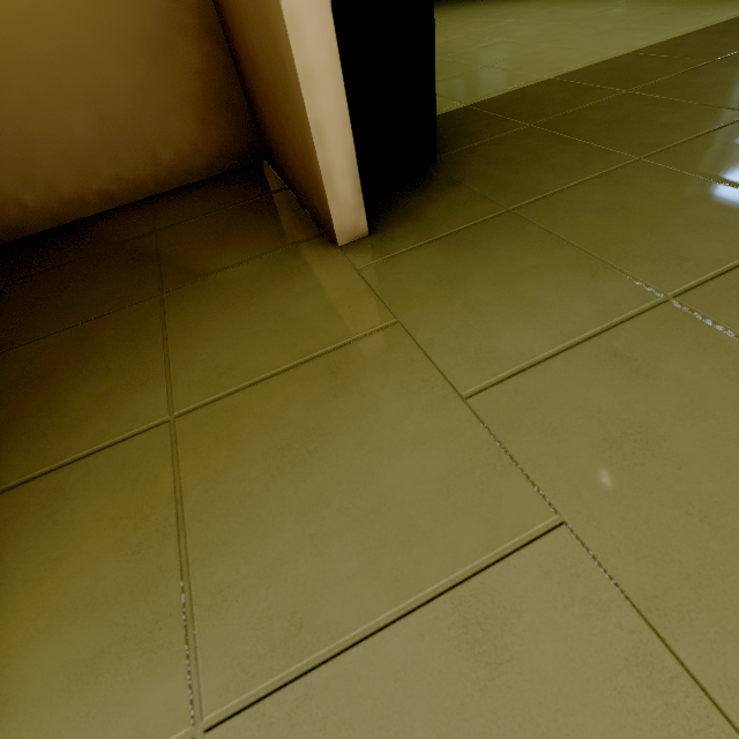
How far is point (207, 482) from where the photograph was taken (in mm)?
643

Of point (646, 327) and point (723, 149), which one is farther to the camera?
point (723, 149)

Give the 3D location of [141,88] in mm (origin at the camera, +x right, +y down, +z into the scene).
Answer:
(-864, -1065, 1399)

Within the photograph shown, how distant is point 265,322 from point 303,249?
325 millimetres

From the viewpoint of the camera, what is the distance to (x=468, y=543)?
20.3 inches

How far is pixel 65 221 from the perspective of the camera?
156 cm

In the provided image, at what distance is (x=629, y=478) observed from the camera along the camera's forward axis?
539 mm

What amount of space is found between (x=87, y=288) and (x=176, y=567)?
3.35ft

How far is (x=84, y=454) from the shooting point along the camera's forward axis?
0.73 metres

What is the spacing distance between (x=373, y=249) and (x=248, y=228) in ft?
1.64

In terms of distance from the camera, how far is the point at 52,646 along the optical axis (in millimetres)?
510

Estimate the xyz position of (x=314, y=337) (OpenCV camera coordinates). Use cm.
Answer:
(-13, -7, 85)

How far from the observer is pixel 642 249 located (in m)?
0.87

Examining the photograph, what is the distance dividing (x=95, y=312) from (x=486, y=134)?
1556 millimetres

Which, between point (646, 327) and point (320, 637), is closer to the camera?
point (320, 637)

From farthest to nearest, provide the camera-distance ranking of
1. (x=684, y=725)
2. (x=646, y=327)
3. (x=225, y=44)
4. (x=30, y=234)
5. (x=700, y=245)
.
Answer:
1. (x=30, y=234)
2. (x=225, y=44)
3. (x=700, y=245)
4. (x=646, y=327)
5. (x=684, y=725)

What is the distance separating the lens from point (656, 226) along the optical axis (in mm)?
925

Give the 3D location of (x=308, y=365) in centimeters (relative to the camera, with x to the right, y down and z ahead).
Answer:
(-13, -1, 79)

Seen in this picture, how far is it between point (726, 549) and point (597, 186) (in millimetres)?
1022

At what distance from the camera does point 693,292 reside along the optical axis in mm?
760

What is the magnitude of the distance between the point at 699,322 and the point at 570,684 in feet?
2.19

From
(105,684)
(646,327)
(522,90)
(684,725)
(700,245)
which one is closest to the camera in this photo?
(684,725)

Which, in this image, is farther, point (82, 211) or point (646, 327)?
point (82, 211)
